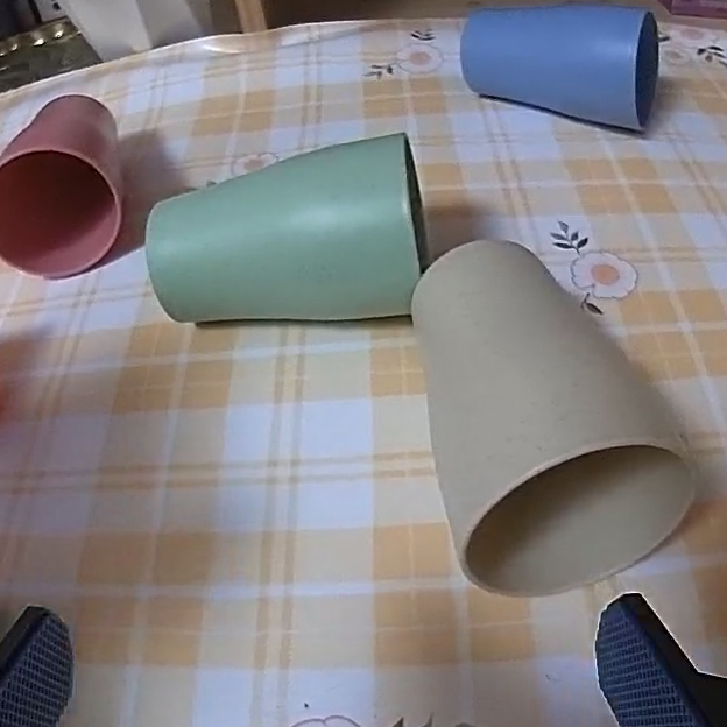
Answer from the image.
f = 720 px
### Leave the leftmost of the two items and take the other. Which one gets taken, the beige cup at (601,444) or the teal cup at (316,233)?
the beige cup

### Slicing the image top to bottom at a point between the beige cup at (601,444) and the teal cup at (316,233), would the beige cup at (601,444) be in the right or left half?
right

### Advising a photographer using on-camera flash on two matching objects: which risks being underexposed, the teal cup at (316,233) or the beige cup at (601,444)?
the teal cup

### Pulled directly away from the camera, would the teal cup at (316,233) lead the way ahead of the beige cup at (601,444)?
yes

